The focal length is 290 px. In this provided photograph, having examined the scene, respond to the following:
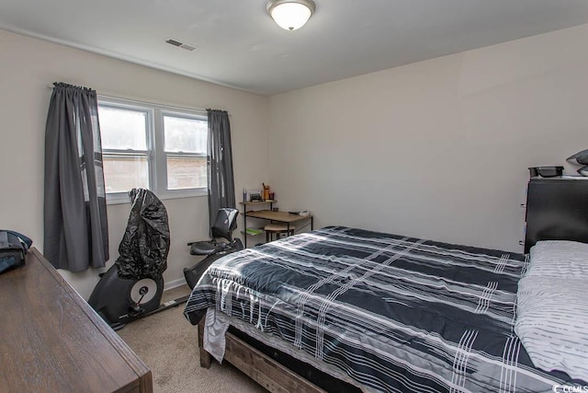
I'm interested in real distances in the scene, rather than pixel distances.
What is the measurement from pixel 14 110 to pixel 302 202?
3127mm

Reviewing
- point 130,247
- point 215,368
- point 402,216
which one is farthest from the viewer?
point 402,216

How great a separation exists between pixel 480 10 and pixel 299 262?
7.19 feet

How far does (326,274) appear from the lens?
1807 mm

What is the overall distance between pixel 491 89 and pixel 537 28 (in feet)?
1.67

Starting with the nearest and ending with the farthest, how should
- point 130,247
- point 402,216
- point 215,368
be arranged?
point 215,368
point 130,247
point 402,216

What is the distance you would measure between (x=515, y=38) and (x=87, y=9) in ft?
11.0

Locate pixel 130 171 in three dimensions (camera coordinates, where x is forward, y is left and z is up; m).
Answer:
(3.12, 1.78, 0.27)

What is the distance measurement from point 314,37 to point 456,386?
97.8 inches

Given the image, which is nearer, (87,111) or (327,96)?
(87,111)

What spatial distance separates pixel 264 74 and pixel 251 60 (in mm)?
438

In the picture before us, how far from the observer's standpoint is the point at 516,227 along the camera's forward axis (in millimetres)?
2588

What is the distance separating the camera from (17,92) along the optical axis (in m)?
2.39

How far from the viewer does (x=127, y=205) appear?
3.05m

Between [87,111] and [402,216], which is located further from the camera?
[402,216]

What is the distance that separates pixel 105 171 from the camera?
2920 mm

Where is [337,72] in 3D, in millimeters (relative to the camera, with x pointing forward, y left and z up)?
(3330, -505, 1435)

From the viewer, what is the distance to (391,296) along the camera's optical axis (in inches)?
58.2

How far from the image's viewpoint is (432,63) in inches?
115

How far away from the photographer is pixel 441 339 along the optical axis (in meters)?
1.14

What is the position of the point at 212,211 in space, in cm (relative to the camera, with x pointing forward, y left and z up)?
(371, 105, -19)

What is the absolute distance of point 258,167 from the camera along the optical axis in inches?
174

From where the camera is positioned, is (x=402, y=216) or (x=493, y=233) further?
(x=402, y=216)
